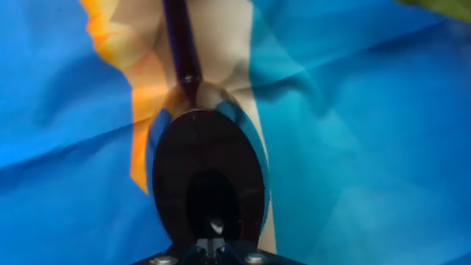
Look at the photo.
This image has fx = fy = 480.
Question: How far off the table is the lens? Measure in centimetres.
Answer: 45.6cm.

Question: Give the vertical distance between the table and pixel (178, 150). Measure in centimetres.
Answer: 14.8cm.

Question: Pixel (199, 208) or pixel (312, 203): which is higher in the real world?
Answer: Pixel (199, 208).

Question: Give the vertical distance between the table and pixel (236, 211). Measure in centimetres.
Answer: 13.2cm.

